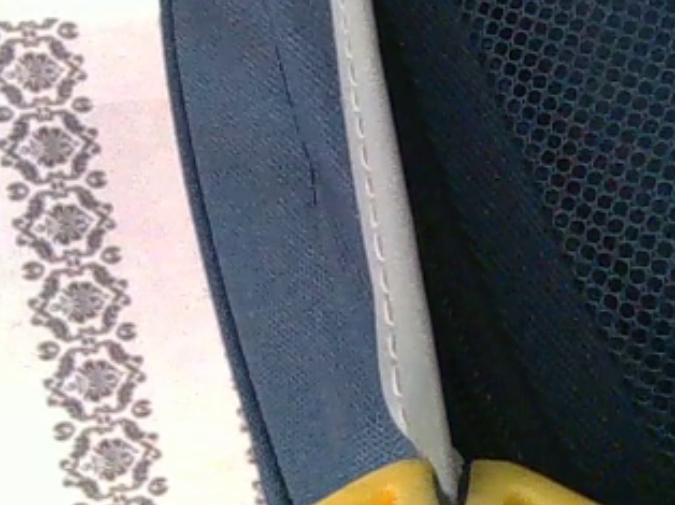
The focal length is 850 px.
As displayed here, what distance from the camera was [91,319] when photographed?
26.65 inches

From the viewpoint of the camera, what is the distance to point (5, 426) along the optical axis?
65.1cm

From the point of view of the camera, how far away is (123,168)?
69.2cm

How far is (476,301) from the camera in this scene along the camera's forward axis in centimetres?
11.4

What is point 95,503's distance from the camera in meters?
0.668

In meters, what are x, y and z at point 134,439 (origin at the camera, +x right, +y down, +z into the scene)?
(-0.152, 0.141, 0.681)

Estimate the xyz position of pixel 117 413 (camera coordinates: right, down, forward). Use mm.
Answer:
(-164, 121, 678)

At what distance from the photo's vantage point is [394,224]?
98 millimetres

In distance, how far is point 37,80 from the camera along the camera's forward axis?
67.5 centimetres

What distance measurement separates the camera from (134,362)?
68.5 centimetres

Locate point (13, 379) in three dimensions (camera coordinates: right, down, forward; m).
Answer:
(-0.232, 0.091, 0.656)

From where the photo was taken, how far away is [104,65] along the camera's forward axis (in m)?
0.692
